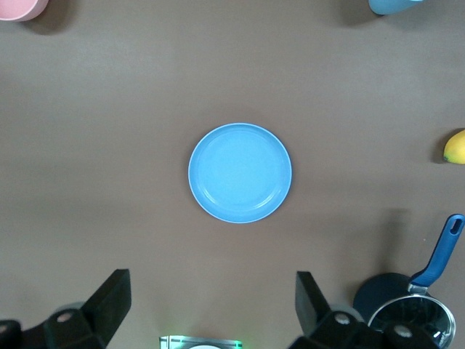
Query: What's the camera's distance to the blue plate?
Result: 559 millimetres.
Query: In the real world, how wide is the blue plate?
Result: 201 millimetres.
